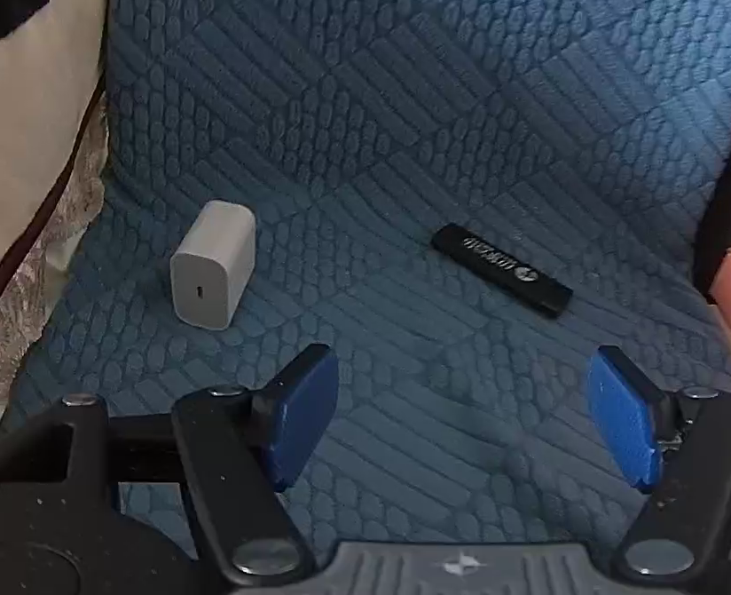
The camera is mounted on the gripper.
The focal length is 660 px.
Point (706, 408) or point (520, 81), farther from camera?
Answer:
Point (520, 81).
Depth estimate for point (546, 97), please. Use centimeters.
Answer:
Approx. 34.1 centimetres.
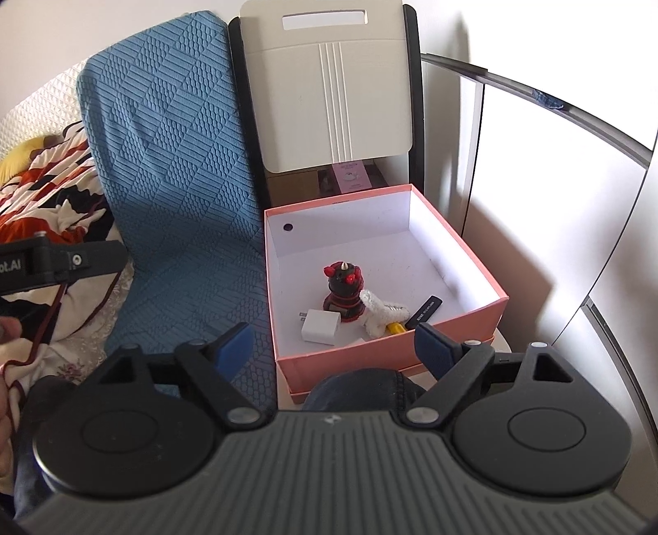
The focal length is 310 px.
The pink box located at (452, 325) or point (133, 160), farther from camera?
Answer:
Point (133, 160).
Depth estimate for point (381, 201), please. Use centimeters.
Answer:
Approx. 59.4 centimetres.
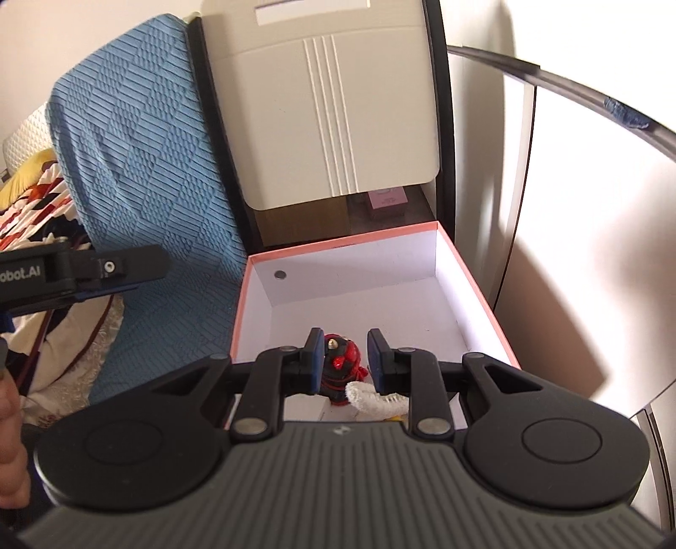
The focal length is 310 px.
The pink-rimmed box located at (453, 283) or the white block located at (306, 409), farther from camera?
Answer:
The pink-rimmed box.
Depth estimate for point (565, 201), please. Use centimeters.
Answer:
Approx. 33.1 centimetres.
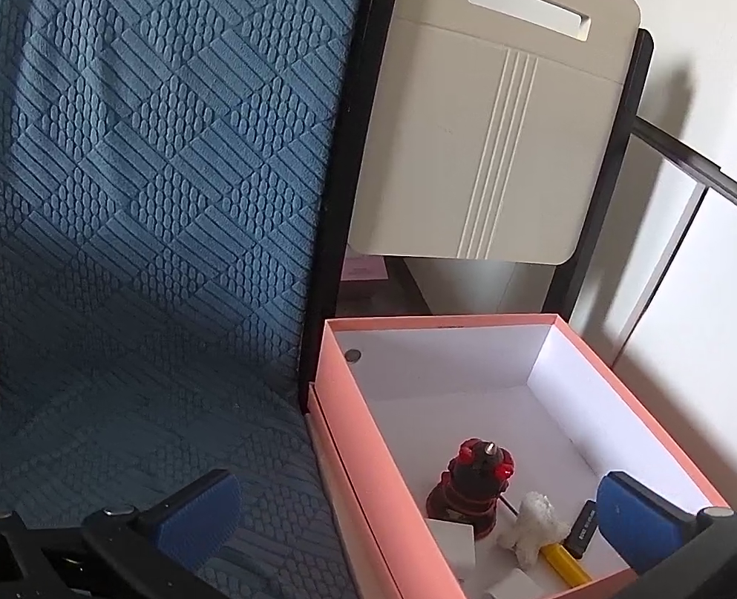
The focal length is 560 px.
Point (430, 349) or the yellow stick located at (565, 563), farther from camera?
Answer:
Point (430, 349).
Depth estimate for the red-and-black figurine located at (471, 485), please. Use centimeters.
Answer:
Approx. 48.4 centimetres.
